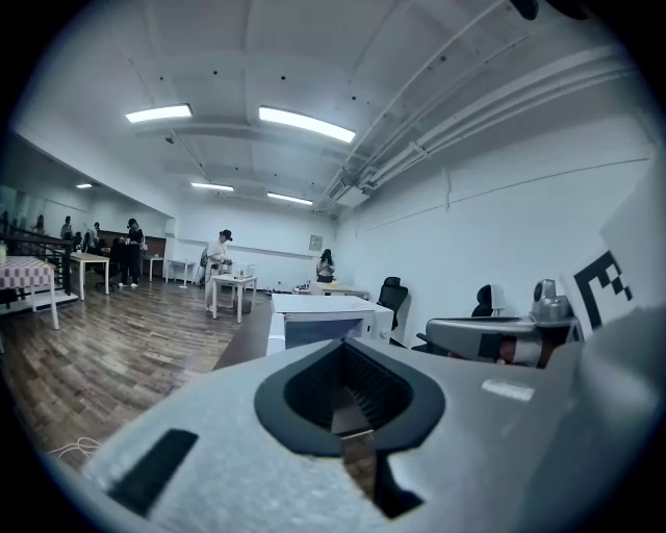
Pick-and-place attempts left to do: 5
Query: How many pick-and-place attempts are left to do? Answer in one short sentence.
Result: There are 5 pick-and-place attempts left.
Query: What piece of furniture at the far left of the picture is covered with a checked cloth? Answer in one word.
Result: Table
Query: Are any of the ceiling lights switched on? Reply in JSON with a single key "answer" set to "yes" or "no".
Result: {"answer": "yes"}
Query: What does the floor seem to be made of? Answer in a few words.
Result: Wood or wood-look planks
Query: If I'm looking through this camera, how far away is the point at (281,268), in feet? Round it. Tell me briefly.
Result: The point at (281,268) is at a depth of 17 feet.
